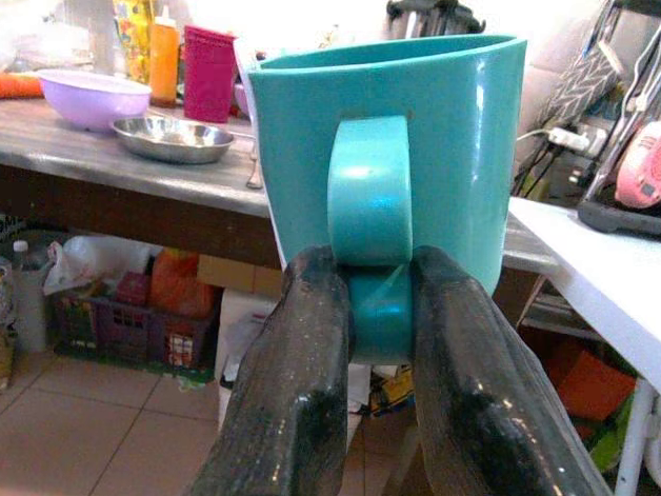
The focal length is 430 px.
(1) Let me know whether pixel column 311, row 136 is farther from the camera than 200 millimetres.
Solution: No.
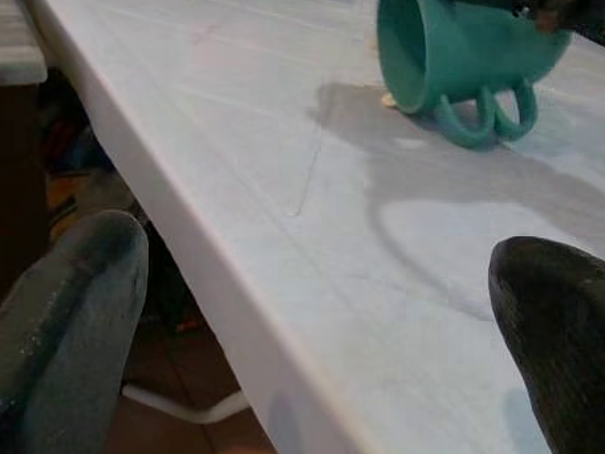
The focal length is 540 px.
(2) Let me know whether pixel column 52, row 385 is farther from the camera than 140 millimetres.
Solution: No.
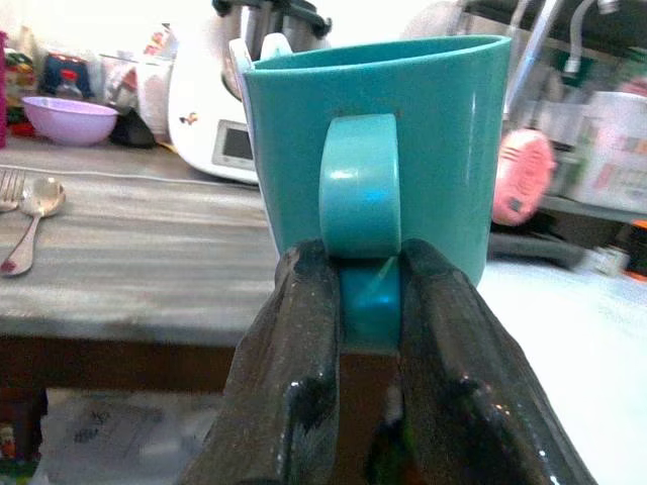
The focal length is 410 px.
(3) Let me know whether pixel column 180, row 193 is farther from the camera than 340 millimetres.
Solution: Yes.
